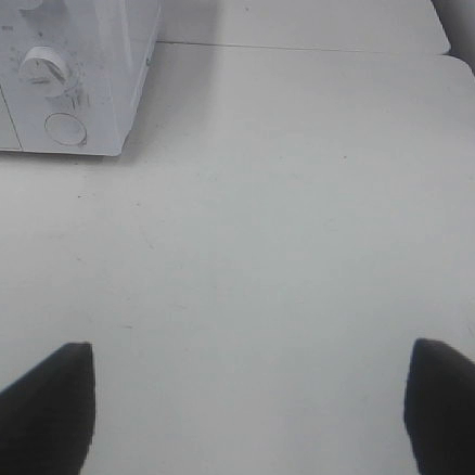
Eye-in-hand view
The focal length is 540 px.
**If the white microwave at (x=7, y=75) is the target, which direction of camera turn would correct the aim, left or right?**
left

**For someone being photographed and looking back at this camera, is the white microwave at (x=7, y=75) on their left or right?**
right

